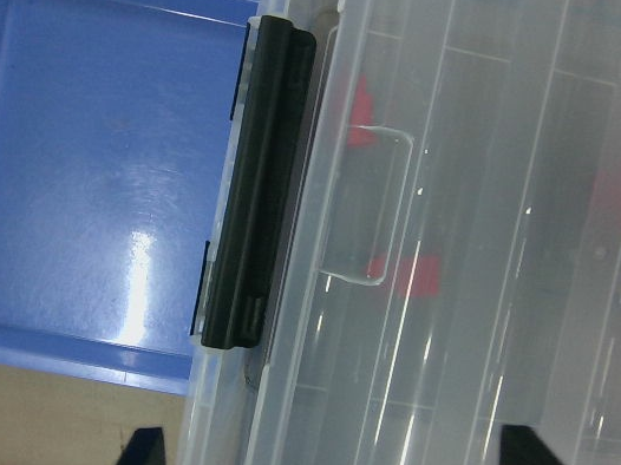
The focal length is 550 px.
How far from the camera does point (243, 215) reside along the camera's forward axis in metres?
0.286

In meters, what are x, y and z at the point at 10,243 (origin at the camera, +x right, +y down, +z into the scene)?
(-0.250, 0.009, 0.447)

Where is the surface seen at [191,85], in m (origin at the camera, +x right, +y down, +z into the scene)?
(-0.098, -0.121, 0.448)

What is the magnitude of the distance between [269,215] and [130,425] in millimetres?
279

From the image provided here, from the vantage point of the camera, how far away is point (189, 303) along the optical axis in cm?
46.0

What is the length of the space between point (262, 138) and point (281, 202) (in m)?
0.035

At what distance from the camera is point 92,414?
0.461 meters

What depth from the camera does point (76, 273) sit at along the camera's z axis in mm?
452

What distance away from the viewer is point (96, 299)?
1.491 ft

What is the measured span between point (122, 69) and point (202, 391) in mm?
283

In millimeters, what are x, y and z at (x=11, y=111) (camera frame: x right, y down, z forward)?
(-245, -99, 440)

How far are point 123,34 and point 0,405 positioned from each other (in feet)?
1.077

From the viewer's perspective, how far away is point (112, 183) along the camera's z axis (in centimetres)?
44.9

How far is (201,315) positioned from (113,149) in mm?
214

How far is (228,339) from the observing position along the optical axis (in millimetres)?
288

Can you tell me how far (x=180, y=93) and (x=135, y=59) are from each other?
4.5 cm

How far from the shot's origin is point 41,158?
444 millimetres

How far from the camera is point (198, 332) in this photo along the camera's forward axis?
0.986 feet
